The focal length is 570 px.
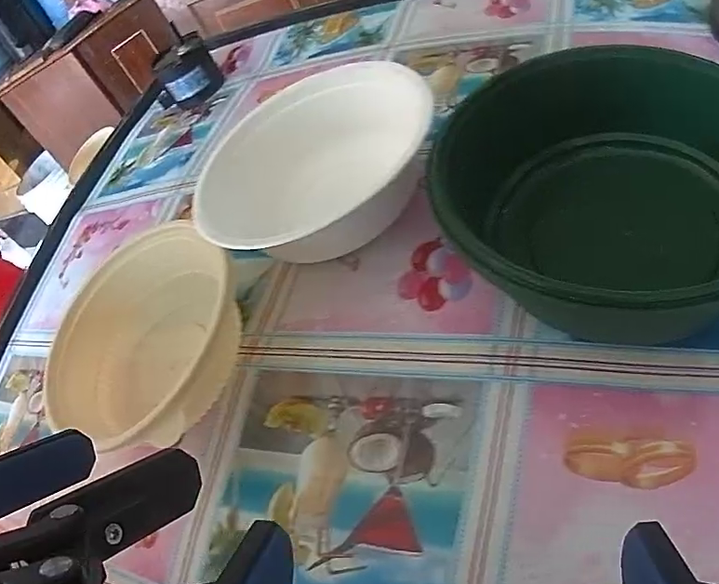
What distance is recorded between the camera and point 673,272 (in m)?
0.242

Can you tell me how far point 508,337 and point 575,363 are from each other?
34 mm

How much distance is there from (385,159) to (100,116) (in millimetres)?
1396

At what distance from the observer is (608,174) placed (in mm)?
289

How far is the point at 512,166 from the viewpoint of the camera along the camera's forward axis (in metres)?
0.301

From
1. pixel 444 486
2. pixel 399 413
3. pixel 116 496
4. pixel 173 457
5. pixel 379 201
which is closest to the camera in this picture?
pixel 116 496

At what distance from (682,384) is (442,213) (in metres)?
0.124

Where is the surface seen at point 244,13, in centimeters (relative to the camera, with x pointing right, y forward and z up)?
(-30.5, 128.7, 69.2)

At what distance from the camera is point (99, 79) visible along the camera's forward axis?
1.352 meters

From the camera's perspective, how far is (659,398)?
21.1 centimetres

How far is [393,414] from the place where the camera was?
25.6cm

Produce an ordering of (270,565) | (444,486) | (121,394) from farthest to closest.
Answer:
(121,394), (444,486), (270,565)

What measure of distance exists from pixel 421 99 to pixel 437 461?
0.617ft

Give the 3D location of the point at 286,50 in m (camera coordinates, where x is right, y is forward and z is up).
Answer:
(-0.080, 0.541, 0.243)

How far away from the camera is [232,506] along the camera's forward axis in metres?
0.263

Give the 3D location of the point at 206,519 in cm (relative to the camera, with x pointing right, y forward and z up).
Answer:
(-8.0, 26.4, -11.0)

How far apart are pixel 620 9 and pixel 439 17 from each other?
0.156 m

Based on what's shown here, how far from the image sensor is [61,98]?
141.2 cm

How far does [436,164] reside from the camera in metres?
0.251

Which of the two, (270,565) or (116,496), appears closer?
(270,565)

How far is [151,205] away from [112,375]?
0.173m

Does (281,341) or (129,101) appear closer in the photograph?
(281,341)

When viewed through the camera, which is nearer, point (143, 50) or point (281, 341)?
point (281, 341)
